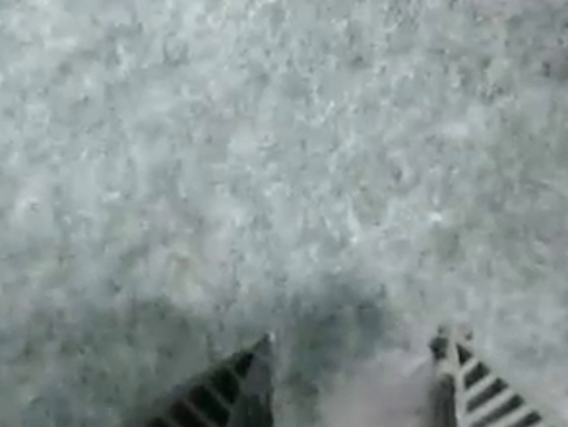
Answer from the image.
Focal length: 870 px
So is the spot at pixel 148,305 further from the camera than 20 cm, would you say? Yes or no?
No
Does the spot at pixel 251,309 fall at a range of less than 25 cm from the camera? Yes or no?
Yes
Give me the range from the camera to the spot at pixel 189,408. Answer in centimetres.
11.0 cm
